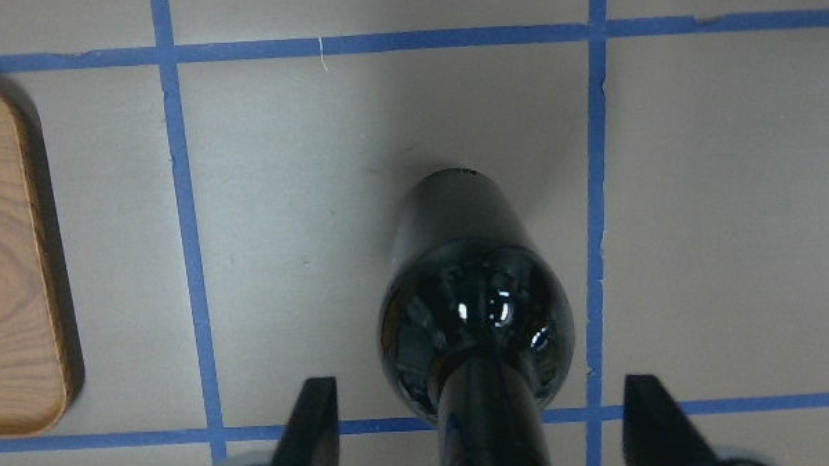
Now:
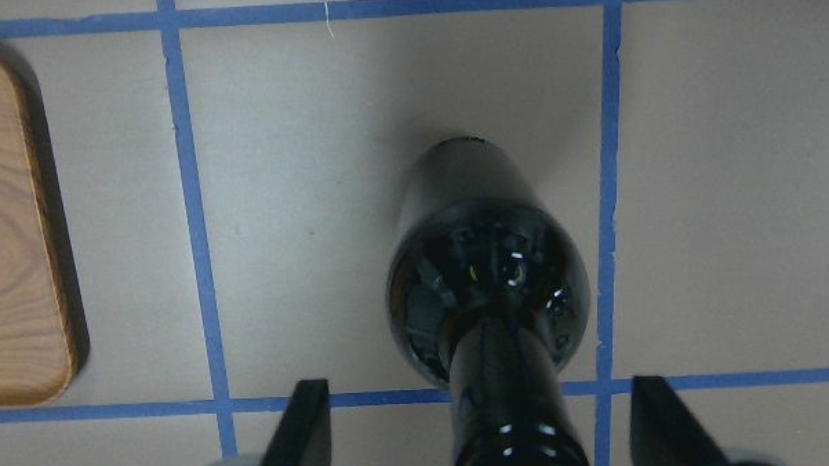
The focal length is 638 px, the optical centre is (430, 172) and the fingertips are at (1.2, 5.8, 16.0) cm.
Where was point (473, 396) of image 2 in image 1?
[459, 440]
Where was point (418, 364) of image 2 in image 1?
[408, 399]
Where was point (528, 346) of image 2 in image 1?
[513, 389]
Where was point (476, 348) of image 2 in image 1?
[463, 390]
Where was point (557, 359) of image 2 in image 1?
[544, 394]
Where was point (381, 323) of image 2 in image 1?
[373, 353]
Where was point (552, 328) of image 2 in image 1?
[537, 366]
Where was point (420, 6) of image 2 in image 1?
[411, 41]
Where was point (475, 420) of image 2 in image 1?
[461, 465]
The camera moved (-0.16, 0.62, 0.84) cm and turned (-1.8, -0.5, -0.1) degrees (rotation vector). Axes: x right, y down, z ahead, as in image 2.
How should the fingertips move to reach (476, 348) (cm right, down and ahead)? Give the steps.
Same point in image 1: (463, 390)
Lens distortion: small, but the point shifts too little to triangulate reliably
Depth by eye ≈ 17.5 cm
Right of the camera = (x − centre x) × depth / focal length = (476 − 430) × 17.5 / 638 = 1.3 cm
Down from the camera = (y − centre y) × depth / focal length = (348 − 172) × 17.5 / 638 = 4.8 cm
From the fingertips = (right, down, depth) − fingertips = (1.3, 4.8, 17.5) − (1.2, 5.8, 16.0) = (0.1, -1.0, 1.5) cm
Between the fingers? no
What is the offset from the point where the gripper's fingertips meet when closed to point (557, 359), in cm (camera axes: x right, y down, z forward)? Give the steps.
Same point in image 1: (544, 394)
Lens distortion: small, but the point shifts too little to triangulate reliably
Depth by eye ≈ 20.9 cm
Right of the camera = (x − centre x) × depth / focal length = (557 − 430) × 20.9 / 638 = 4.2 cm
Down from the camera = (y − centre y) × depth / focal length = (359 − 172) × 20.9 / 638 = 6.1 cm
From the fingertips = (right, down, depth) − fingertips = (4.2, 6.1, 20.9) − (1.2, 5.8, 16.0) = (3.0, 0.3, 4.9) cm
Between the fingers? no
